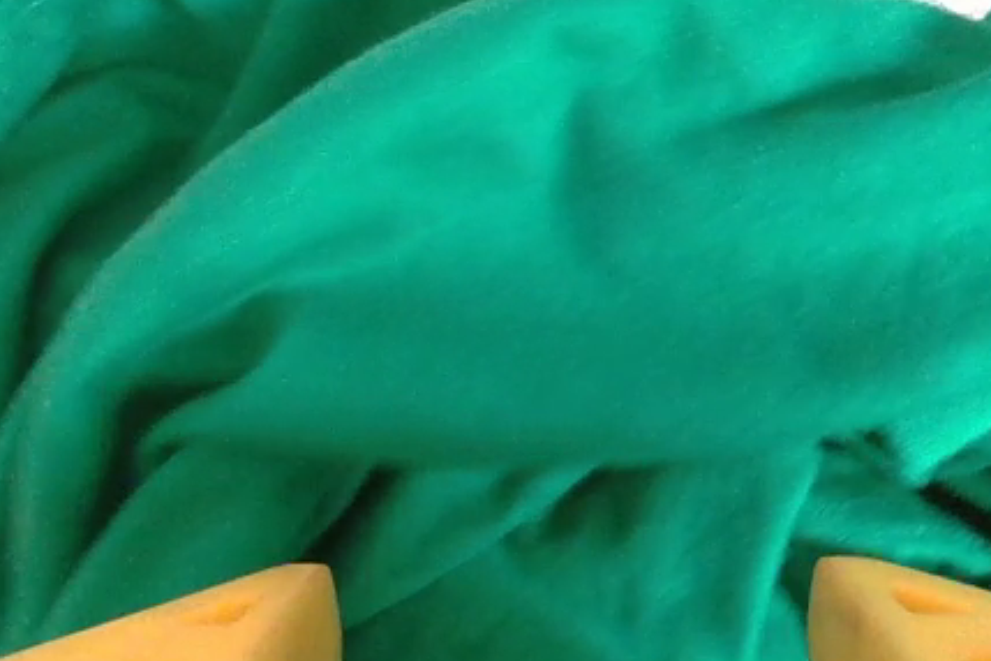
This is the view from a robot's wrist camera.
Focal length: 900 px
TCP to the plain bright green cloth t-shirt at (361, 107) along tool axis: 4.7 cm
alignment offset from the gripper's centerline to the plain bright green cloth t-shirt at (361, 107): 2.8 cm to the left / 3.9 cm up
